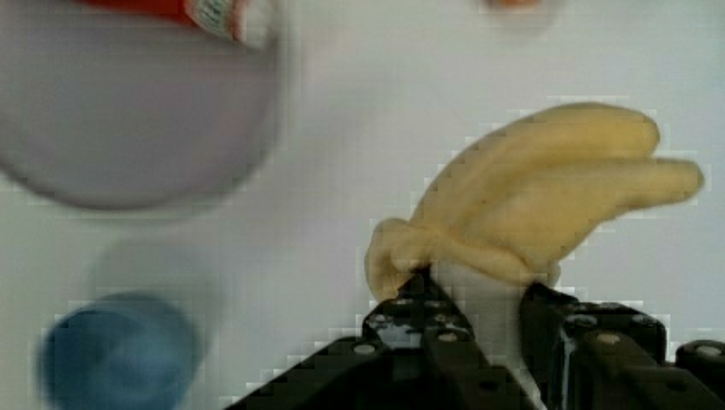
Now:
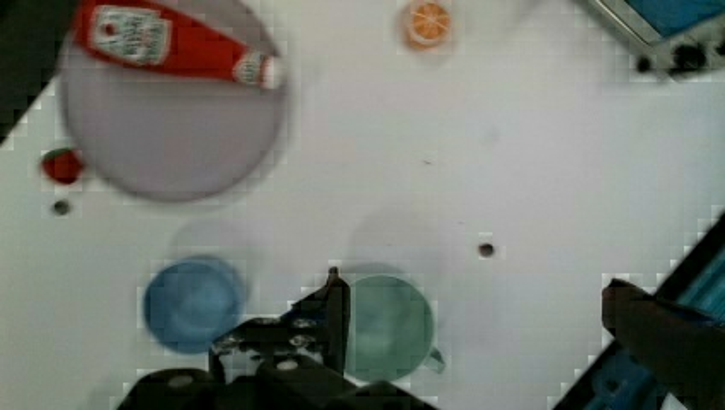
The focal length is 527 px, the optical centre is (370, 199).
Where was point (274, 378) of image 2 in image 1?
on the gripper
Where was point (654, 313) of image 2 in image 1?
on the gripper
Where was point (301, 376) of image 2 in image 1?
on the gripper
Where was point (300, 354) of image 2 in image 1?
on the gripper
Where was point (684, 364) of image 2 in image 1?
on the gripper
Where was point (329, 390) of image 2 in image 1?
on the gripper
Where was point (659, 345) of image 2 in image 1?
on the gripper
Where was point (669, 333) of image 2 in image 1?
on the gripper
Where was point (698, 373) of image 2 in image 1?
on the gripper
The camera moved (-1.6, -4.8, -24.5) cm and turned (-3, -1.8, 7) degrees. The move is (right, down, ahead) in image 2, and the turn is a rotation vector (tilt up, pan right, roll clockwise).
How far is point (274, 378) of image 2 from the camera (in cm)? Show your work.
Match in image 1: it moves with the camera, so can't triangulate
Depth by eye ≈ 9.6 cm
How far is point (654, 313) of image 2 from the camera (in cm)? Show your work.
Match in image 1: it moves with the camera, so can't triangulate
Depth by eye ≈ 13.9 cm
